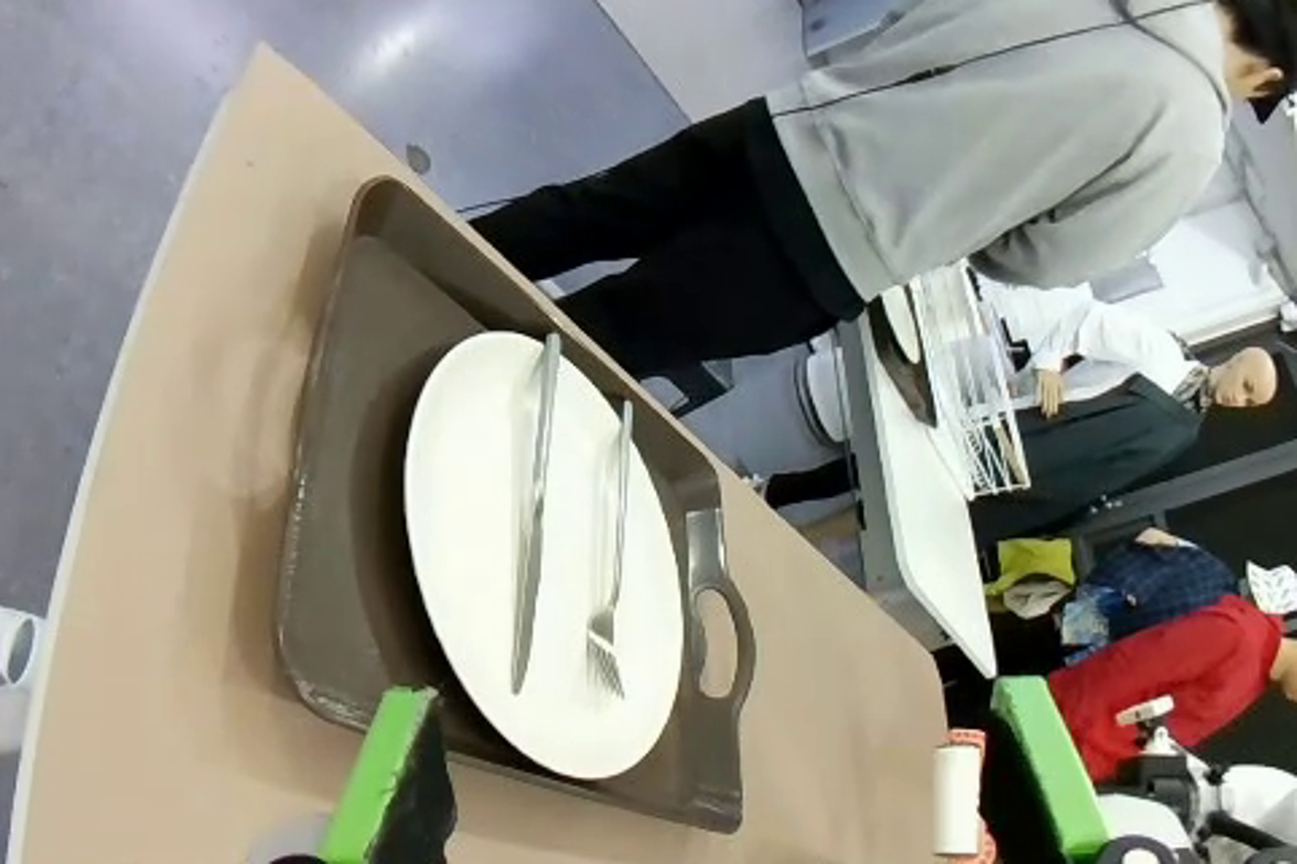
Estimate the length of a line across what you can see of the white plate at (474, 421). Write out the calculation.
Physical span ≈ 25.0 cm
Edge pixels: (488, 335), (599, 777)
Apparent span = sqrt((599 - 488)^2 + (777 - 335)^2) = 456 px
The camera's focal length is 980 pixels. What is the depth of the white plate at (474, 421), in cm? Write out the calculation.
Distance = focal length * physical span / apparent span = 980 * 25.0 / 456 = 53.7 cm
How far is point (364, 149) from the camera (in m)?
0.519
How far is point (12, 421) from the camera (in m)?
1.015
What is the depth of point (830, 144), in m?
1.212
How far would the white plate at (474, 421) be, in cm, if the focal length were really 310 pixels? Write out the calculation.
Distance = focal length * physical span / apparent span = 310 * 25.0 / 456 = 17.0 cm
